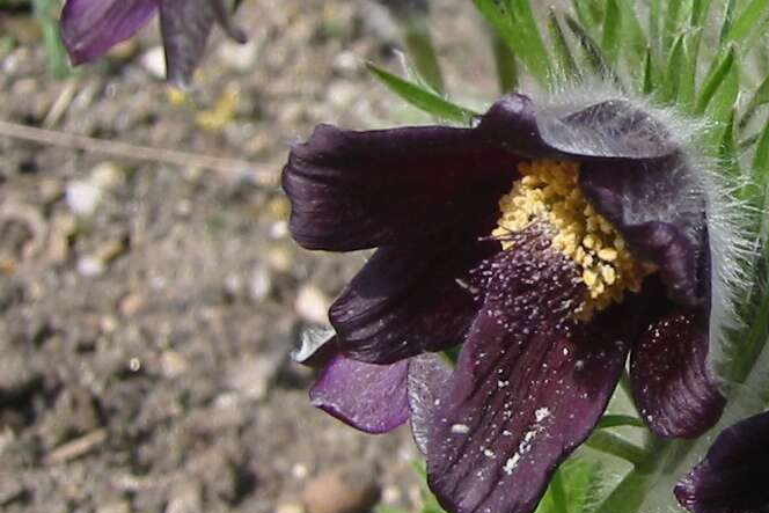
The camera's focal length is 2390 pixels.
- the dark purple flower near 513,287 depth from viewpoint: 24.2 centimetres
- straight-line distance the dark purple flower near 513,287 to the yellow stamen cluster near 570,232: 0.9 centimetres
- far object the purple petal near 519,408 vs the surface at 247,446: the surface at 247,446
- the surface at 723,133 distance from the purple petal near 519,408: 3.5 centimetres
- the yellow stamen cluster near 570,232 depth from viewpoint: 23.9 centimetres
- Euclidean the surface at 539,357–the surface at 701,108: 3.2 centimetres
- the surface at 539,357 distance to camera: 24.2 centimetres
